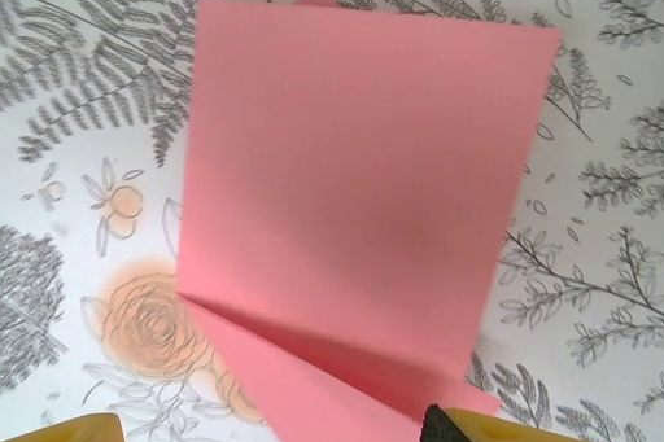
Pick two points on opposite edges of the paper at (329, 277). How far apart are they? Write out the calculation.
True size ~ 9.6 cm
Edges: (179, 263), (486, 293)
Size in the image = sqrt((486 - 179)**2 + (293 - 263)**2) = 308 px
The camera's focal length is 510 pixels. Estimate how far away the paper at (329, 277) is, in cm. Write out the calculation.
Distance = focal length * true size / size in the image = 510 * 9.6 / 308 = 15.9 cm
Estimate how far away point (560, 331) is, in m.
0.168
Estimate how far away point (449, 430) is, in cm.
8.2
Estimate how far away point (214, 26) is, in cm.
15.3
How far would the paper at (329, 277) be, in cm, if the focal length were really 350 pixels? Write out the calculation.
Distance = focal length * true size / size in the image = 350 * 9.6 / 308 = 10.9 cm
